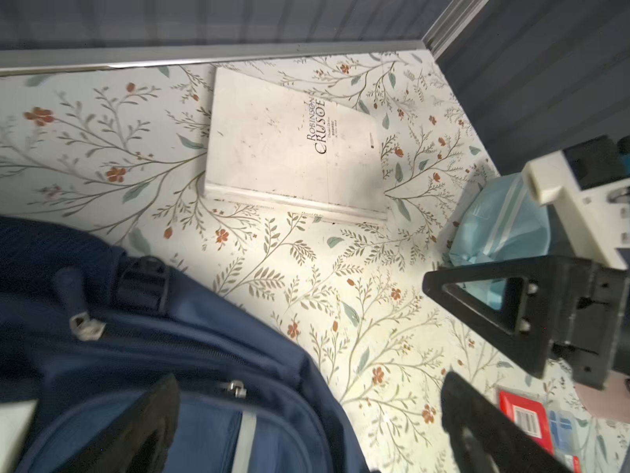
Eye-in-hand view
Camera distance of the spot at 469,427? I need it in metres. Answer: Roughly 0.08 m.
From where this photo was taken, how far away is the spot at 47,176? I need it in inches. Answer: Roughly 9 in.
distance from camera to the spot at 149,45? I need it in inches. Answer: Roughly 12 in.
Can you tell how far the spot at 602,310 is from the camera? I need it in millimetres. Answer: Roughly 149 mm.
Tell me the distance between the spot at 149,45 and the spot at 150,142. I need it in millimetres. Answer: Roughly 139 mm.
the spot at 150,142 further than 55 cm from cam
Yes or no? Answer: No.
